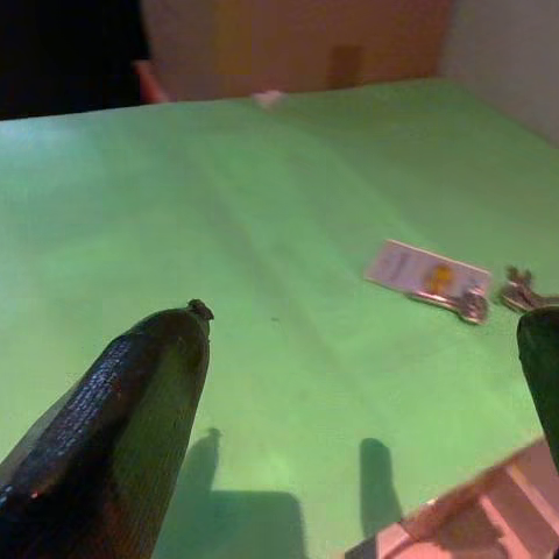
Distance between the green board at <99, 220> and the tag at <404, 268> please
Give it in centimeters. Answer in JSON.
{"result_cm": 24.9}
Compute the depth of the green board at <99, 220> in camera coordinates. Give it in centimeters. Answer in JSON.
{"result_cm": 37.6}
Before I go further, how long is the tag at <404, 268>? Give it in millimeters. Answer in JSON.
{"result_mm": 90}
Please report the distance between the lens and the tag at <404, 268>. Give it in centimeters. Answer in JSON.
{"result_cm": 37.5}
